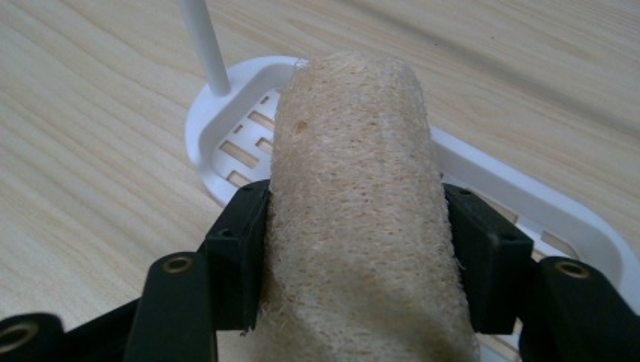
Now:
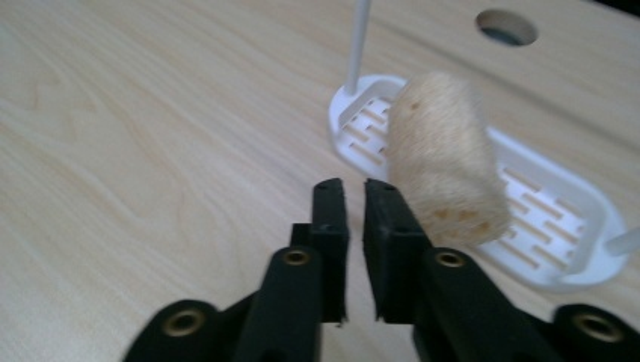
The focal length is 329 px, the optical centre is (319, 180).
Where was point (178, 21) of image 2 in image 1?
out of view
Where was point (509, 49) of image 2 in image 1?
[468, 1]
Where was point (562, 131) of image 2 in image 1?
[544, 121]
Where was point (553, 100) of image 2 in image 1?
[530, 72]
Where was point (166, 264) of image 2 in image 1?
out of view
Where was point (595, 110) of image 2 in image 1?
[587, 84]
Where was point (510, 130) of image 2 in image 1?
[473, 125]
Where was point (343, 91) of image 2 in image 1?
[209, 89]
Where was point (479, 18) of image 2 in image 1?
out of view
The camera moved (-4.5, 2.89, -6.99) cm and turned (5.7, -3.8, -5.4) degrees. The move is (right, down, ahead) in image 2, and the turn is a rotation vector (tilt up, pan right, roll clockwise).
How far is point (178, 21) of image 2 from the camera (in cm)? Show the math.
Same point in image 1: out of view, so can't triangulate
Depth by eye: about 25.5 cm
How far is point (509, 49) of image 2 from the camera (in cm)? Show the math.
Same point in image 1: (468, 1)
Lens distortion: small
With the camera's turn undone = (468, 1) rotated by (-5.7, 3.8, 5.4) degrees = (502, 51)
Disparity in x = 502 - 509 = -7 px, too small to triangulate
Depth by eye: about 24.9 cm
